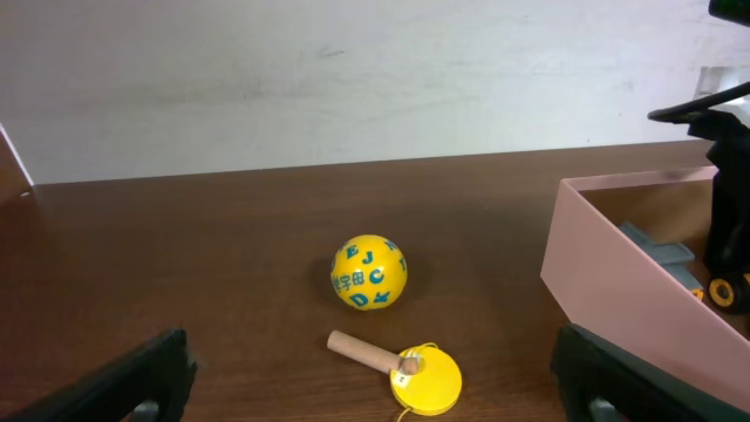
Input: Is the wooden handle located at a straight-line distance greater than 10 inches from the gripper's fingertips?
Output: Nope.
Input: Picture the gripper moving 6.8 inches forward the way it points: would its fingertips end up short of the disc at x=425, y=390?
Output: Nope.
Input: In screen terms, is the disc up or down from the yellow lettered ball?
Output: Down.
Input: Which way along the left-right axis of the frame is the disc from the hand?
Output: Right.
